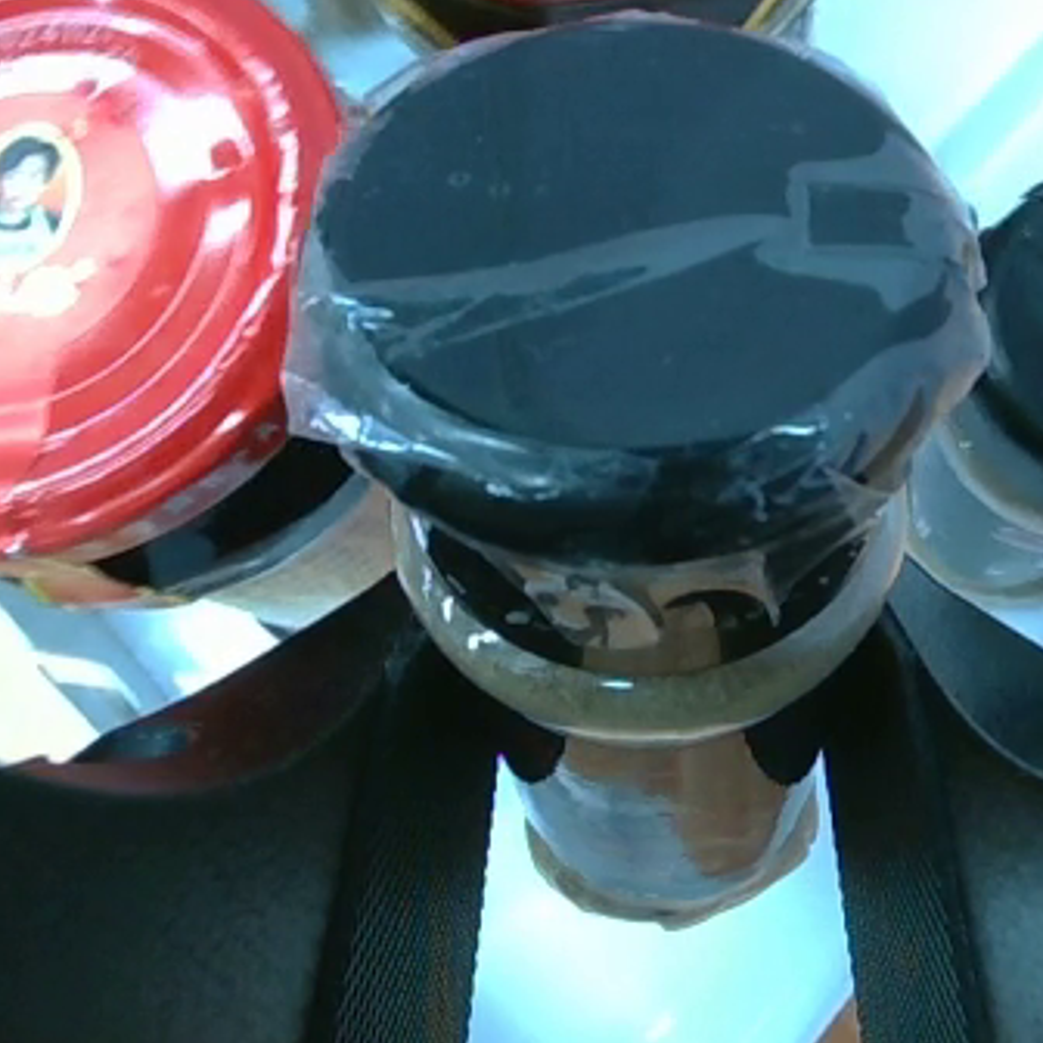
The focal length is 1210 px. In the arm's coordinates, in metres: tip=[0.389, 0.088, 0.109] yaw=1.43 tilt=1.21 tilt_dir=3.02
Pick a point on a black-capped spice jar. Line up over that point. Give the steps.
Black-capped spice jar: at (637, 308)
Spot straight below the gripper: (660, 537)
Gap right in the image ≈ 0.004 m
Gap up in the image ≈ -0.005 m (measured parallel to the ground, though from here the point appears above the landing spot)
Image right, in the arm's axes = (cos(yaw), sin(yaw)) = (cos(1.43), sin(1.43)) = (0.140, 0.990)
Image up, in the arm's axes = (-sin(yaw), cos(yaw)) = (-0.990, 0.140)
Move = gap right * image right + gap up * image up = 0.004 * (0.140, 0.990) + (-0.005) * (-0.990, 0.140) = (0.006, 0.003) m
Target = tip + move = (0.389, 0.088) + (0.006, 0.003) = (0.395, 0.091) m
Distance to move = sqrt(0.006^2 + 0.003^2) = 0.007 m
Lined up before moving (within 0.02 m)? 0.007 < 0.02, so yes
